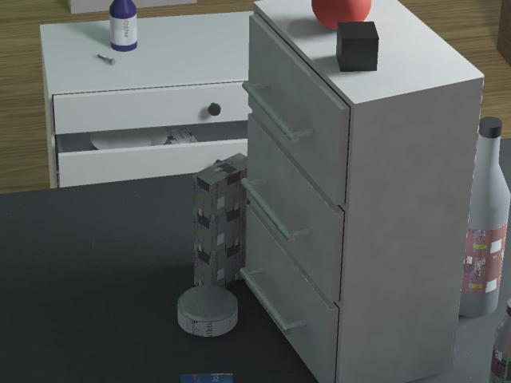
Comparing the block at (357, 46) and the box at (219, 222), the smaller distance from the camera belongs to the block.
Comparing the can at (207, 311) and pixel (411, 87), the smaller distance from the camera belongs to pixel (411, 87).
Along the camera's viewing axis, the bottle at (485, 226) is 7.1 feet out.
